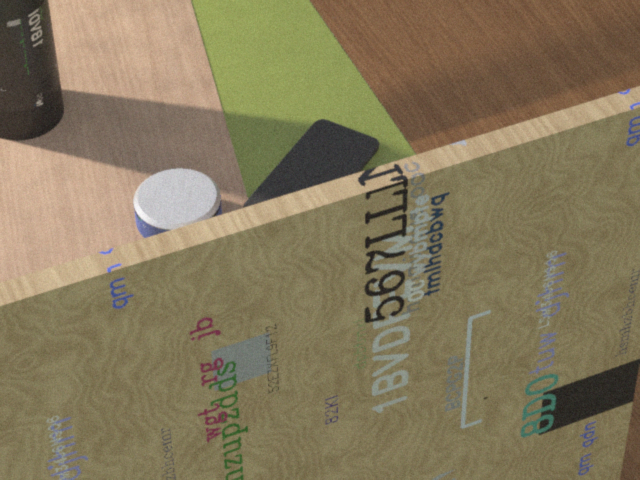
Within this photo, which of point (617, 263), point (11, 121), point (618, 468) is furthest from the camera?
point (11, 121)

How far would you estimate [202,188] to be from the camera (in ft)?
5.862

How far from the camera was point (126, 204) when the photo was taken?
71.75 inches

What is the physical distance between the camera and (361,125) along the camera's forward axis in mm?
1903

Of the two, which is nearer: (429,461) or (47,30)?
(429,461)

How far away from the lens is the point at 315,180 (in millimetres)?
1832

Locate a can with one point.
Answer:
[175, 201]

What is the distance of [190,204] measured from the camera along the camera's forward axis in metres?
1.771

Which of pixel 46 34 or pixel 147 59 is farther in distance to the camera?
pixel 147 59

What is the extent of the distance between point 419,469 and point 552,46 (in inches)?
63.20

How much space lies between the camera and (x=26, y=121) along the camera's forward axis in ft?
6.148

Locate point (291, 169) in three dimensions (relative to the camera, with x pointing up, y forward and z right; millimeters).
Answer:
(71, 1843, -29)

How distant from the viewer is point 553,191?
4.394 ft

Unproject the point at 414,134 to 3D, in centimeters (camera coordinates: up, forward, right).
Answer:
(16.5, 285.8, 14.8)

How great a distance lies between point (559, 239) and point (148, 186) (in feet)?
1.771

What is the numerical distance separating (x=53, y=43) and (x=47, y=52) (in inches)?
0.68

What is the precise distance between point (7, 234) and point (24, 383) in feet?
1.867

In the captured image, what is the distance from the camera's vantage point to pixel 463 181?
1291mm
